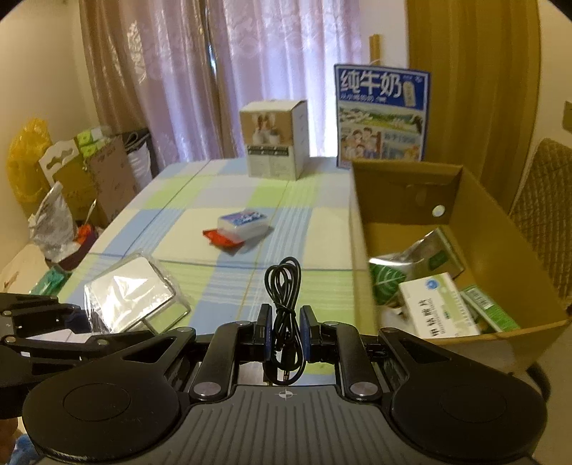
[request] The white carton at (438, 310): which way does the small plastic box at (239, 226) have to move to get there, right or left? Return JSON.
[reply] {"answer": "right"}
[request] Going by the picture alone, is the small plastic box at (239, 226) up or down from the white carton at (438, 310)? One word. Return JSON.
[reply] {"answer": "up"}
[request] To get to the small plastic box at (239, 226), which way along the depth axis does the white carton at (438, 310) move, closer to the camera or farther from it? Return JSON.
[reply] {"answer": "farther"}
